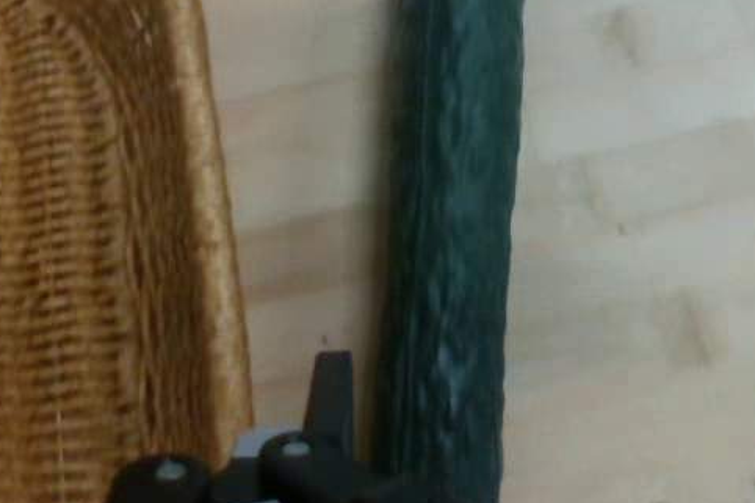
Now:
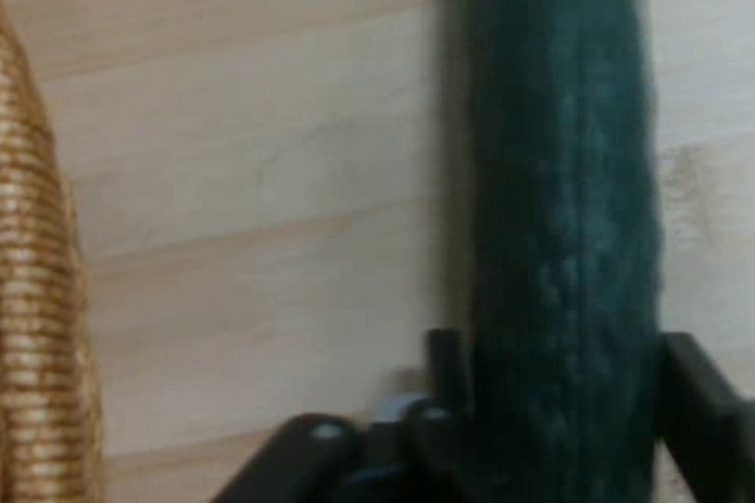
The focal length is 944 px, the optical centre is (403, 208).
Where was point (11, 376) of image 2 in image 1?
[178, 71]
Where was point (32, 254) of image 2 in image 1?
[187, 5]
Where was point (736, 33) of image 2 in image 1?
out of view
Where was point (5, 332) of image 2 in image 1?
[173, 47]
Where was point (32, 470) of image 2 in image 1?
[194, 122]
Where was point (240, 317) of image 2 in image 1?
[301, 138]
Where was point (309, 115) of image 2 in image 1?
[347, 3]
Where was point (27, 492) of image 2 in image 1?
[191, 134]
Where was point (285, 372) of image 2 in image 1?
[336, 173]
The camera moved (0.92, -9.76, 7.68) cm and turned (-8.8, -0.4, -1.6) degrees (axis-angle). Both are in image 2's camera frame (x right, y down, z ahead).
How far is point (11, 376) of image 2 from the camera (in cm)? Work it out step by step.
In image 1: (178, 71)
Lens distortion: small
Corrected for the turn = (178, 71) rotated by (8.8, 0.4, 1.6) degrees = (183, -88)
Shift in y = -88 − 376 = -464 px
Pixels from centre = -88 − 208 = -296 px
Depth = (focal length × move down − pixels from centre × move ahead) / shift = (944 × (-9.76) − (-296) × 7.68) / (-464) = (-9213.44 − (-2273.28)) / (-464) = -6940.16 / (-464) = 15.0 cm
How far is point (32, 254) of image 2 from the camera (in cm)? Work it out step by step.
In image 1: (187, 5)
Lens distortion: small
Corrected for the turn = (187, 5) rotated by (8.8, 0.4, 1.6) degrees = (192, -159)
Shift in y = -159 − 254 = -413 px
Pixels from centre = -159 − 208 = -367 px
Depth = (focal length × move down − pixels from centre × move ahead) / shift = (944 × (-9.76) − (-367) × 7.68) / (-413) = (-9213.44 − (-2818.56)) / (-413) = -6394.88 / (-413) = 15.5 cm
